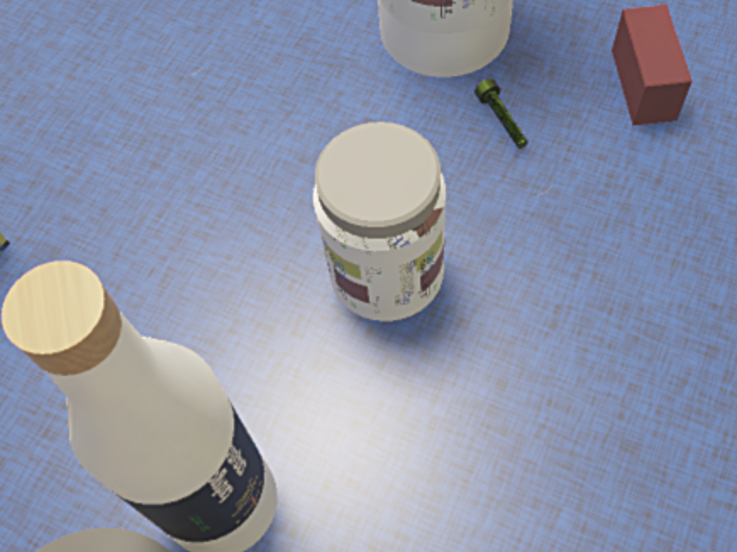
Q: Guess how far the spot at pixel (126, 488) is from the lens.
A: 325 mm
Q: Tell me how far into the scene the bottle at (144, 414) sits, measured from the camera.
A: 302 mm
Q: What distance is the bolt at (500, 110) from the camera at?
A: 555 mm
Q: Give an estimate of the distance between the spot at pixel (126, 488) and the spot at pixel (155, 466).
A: 17 mm
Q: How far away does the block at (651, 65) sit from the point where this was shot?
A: 529 mm
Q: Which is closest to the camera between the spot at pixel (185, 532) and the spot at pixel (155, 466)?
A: the spot at pixel (155, 466)
